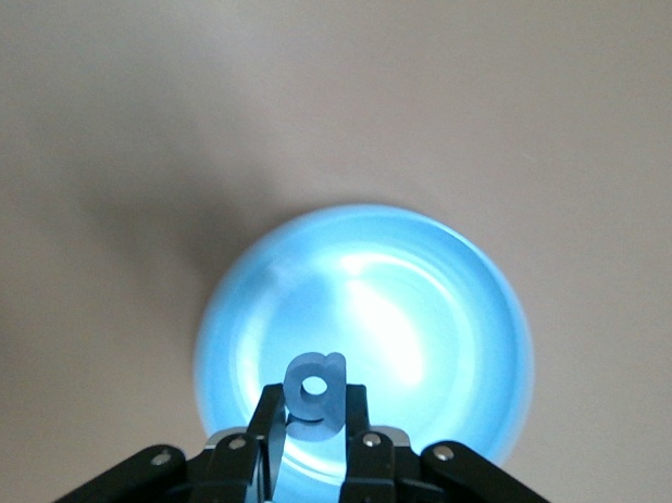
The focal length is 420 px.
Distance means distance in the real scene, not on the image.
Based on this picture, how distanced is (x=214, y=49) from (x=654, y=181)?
0.300 metres

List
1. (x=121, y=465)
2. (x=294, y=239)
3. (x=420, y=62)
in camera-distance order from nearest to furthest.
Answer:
(x=121, y=465)
(x=294, y=239)
(x=420, y=62)

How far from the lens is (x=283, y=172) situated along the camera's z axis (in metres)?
0.259

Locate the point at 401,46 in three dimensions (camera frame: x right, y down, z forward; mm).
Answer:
(41, -128, 261)

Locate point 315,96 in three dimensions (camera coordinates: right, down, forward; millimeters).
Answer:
(-12, -95, 258)

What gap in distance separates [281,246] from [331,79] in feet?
0.354

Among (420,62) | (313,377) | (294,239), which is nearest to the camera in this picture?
(313,377)

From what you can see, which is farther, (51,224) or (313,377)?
(51,224)

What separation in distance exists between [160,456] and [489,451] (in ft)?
0.721

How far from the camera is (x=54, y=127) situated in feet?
0.806

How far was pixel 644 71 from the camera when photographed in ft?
0.909

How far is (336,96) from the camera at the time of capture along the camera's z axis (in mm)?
259

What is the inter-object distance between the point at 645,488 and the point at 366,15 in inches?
14.75

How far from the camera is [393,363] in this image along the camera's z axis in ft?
0.873

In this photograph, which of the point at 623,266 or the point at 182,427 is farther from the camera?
the point at 623,266

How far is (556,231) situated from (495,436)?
0.139 m

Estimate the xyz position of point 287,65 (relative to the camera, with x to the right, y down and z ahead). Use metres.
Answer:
(-0.029, -0.113, 0.256)

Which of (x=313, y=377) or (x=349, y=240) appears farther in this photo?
(x=349, y=240)

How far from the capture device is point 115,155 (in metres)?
0.249

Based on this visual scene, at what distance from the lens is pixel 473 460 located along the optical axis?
10.6 centimetres

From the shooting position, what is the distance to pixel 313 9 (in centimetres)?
25.6

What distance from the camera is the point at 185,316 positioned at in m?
0.258

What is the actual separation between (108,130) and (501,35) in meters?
0.251
